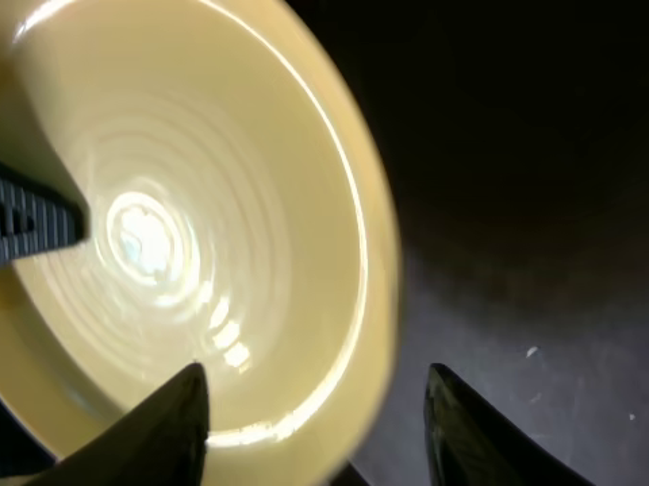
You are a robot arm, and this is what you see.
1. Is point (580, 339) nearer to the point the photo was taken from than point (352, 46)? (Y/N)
Y
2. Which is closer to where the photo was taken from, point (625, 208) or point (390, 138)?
Point (625, 208) sits closer.
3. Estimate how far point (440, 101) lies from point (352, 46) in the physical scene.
Best guess: 2.9 inches.
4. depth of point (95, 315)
Its depth is about 6.6 inches.
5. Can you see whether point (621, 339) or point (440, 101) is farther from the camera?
Point (440, 101), I'd say.
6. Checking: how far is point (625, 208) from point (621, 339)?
Close to 2.0 inches.
